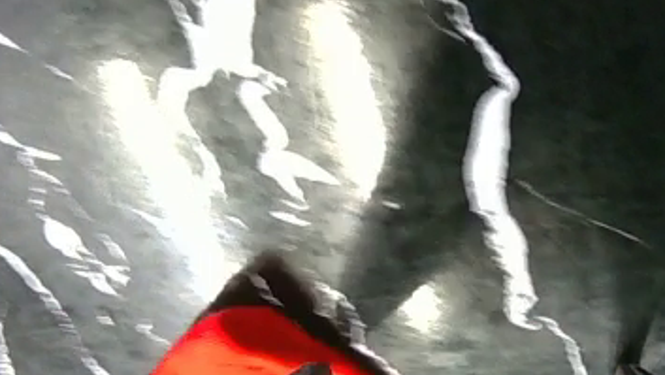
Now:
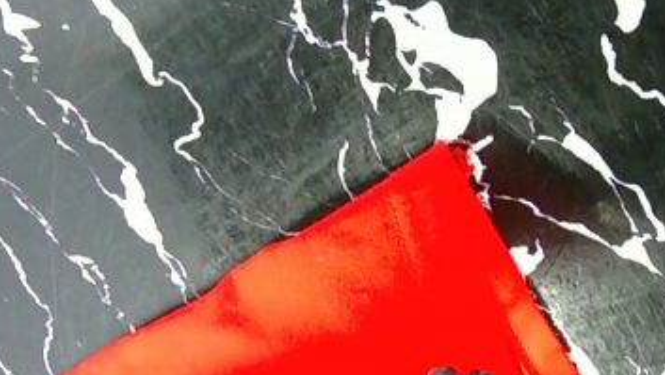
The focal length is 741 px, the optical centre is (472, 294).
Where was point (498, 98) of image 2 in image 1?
out of view
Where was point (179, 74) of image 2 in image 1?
[577, 330]
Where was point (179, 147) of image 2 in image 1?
out of view
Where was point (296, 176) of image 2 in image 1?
out of view
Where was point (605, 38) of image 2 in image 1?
out of view
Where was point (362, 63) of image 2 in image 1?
out of view
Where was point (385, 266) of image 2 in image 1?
out of view
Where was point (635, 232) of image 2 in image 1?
out of view
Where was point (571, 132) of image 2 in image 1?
out of view
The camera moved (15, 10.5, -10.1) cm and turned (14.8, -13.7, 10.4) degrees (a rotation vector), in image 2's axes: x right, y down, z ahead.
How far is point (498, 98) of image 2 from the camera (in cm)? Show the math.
Match in image 1: out of view, so can't triangulate
Depth by eye ≈ 20.6 cm
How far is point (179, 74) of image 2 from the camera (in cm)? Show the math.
Match in image 1: (577, 330)
Lens distortion: small
Without the rotation = (577, 330) rotated by (-14.8, 13.7, -10.4) degrees = (802, 498)
Parallax in x = 802 - 179 = 623 px
Pixels from centre = 802 - 472 = 330 px
Depth = (focal length · move right - pixels from centre · move ahead) / parallax = (741 · 15 - 330 · (-10.1)) / 623 = (11115 - (-3333)) / 623 = 14448 / 623 = 23.2 cm
